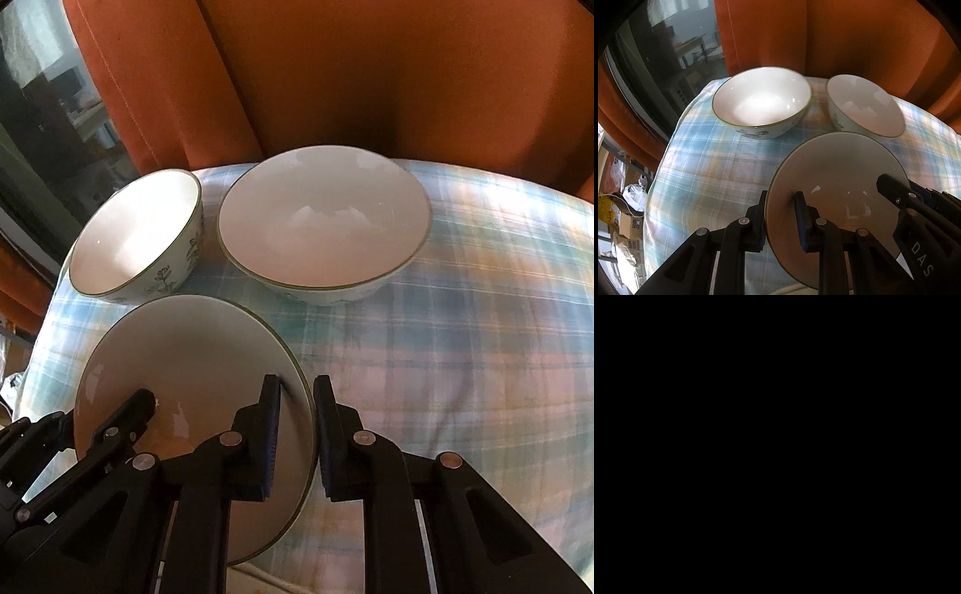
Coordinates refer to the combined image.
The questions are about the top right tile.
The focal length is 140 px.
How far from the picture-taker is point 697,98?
0.25 m

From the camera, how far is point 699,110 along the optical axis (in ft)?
0.78

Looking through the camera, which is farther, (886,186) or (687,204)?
(687,204)

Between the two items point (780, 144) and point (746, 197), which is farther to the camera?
point (780, 144)

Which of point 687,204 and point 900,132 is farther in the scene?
point 687,204

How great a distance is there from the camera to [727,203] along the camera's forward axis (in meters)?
0.16

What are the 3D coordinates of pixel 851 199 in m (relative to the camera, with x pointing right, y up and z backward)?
(0.073, -0.042, -0.126)

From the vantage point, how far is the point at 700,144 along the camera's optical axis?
0.20 metres

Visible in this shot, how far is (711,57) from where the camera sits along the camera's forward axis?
4.108ft

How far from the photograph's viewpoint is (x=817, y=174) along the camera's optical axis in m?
0.13

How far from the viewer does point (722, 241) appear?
0.06 meters

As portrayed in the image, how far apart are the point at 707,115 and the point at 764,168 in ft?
0.53

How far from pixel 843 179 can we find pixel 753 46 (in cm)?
30.9

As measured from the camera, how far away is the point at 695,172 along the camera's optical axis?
7.08 inches

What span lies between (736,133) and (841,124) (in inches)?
6.02

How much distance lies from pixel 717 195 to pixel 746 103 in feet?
0.47

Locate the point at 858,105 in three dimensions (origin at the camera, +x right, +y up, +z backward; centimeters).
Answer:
(12.7, 8.8, -19.2)

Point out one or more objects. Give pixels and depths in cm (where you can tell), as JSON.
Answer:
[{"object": "dark window", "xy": [654, 56]}, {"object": "blue plaid cloth", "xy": [716, 172], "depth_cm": 18.0}]
